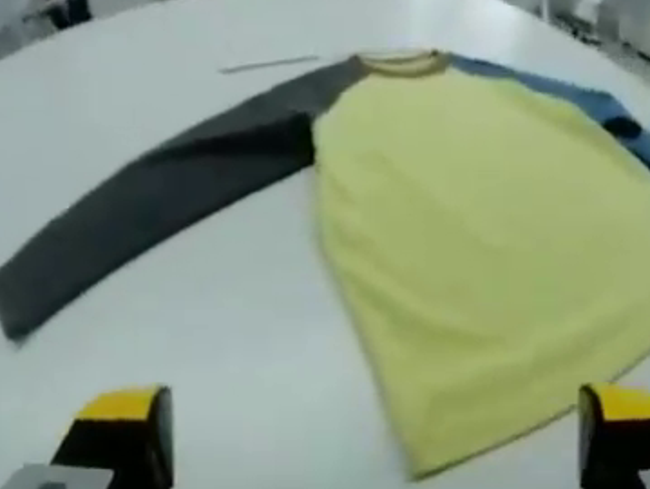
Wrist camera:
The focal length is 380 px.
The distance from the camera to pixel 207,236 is 25.7 cm.
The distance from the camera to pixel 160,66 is 47.3 cm.
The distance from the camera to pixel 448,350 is 19.5 cm.
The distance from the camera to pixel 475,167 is 29.7 cm.
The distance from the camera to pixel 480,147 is 31.6 cm.
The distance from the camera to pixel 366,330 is 20.7 cm.
